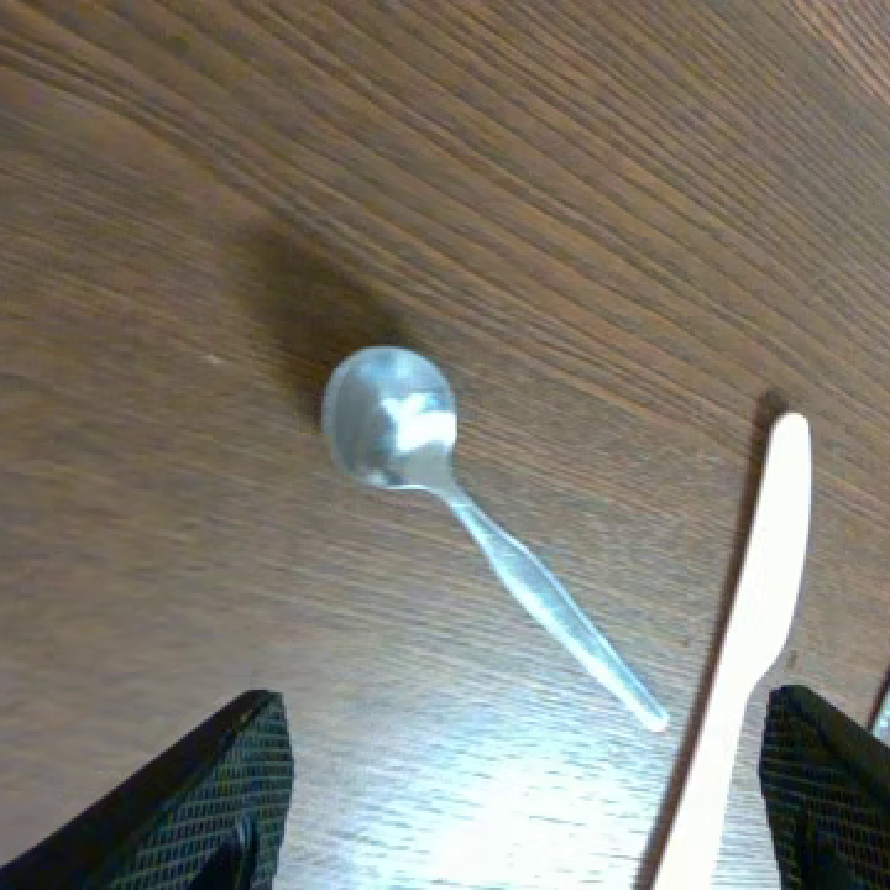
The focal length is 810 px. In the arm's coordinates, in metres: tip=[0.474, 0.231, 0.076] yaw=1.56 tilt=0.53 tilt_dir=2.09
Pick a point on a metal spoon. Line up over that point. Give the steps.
Metal spoon: pixel (389, 411)
Where the gripper would land: (344, 534)
Gap right in the picture ~ 0.006 m
Gap up in the picture ~ 0.028 m
Picture right, in the arm's axes = (cos(yaw), sin(yaw)) = (cos(1.56), sin(1.56)) = (0.011, 1.000)
Picture up, in the arm's axes = (-sin(yaw), cos(yaw)) = (-1.000, 0.011)
Move = gap right * picture right + gap up * picture up = 0.006 * (0.011, 1.000) + 0.028 * (-1.000, 0.011) = (-0.028, 0.006) m
Target = tip + move = (0.474, 0.231) + (-0.028, 0.006) = (0.446, 0.237) m
Length of the move = sqrt((-0.028)**2 + 0.006**2) = 0.029 m
Lined up to begin with (within 0.02 m)? 0.029 >= 0.02, so no
